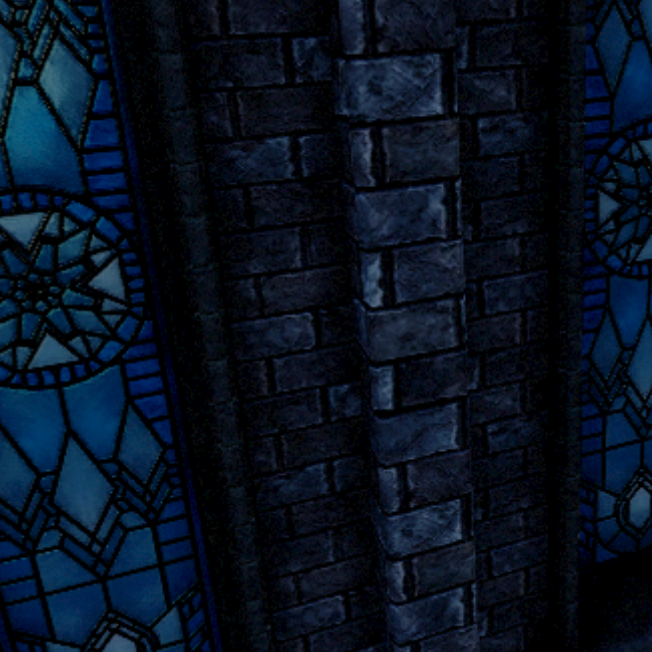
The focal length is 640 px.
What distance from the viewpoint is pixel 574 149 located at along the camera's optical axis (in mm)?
2659

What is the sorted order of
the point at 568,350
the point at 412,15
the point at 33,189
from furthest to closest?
the point at 568,350, the point at 33,189, the point at 412,15

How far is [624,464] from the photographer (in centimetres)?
385

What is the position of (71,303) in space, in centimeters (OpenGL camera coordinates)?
(-107, 12, -284)

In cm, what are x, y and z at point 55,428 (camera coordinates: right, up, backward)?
(-118, -42, -303)

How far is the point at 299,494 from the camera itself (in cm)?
315

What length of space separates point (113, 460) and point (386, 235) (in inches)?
65.8

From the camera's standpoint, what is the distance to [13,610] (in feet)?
10.9

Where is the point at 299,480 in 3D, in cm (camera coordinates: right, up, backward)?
(-10, -69, -312)

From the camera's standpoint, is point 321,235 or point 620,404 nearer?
point 321,235

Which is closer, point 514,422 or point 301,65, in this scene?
point 301,65

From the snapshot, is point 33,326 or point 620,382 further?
point 620,382

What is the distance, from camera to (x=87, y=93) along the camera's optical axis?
8.31ft

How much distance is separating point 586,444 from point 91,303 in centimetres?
278

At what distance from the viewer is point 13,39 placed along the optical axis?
241 centimetres

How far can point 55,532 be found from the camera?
322 centimetres

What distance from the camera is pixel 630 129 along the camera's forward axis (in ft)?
10.1

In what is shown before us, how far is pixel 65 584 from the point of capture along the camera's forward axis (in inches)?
131

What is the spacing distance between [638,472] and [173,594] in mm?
2710

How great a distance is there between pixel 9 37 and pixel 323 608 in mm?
2930

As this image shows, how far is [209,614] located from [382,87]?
2784 mm

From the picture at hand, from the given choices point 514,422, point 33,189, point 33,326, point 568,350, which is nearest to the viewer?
point 33,189

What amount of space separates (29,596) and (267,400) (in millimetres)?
1492
